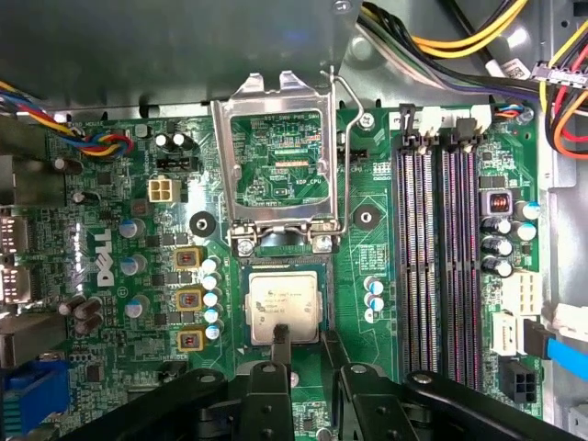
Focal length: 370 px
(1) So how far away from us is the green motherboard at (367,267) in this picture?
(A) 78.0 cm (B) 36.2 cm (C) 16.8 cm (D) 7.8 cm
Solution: C
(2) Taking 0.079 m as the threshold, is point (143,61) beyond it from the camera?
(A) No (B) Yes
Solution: B
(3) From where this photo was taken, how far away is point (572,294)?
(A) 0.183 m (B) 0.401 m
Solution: A
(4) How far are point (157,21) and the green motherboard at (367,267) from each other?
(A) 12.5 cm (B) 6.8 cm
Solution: A
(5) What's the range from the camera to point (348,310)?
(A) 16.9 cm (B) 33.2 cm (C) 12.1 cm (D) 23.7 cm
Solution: A
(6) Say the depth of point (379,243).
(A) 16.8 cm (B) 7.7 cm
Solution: A
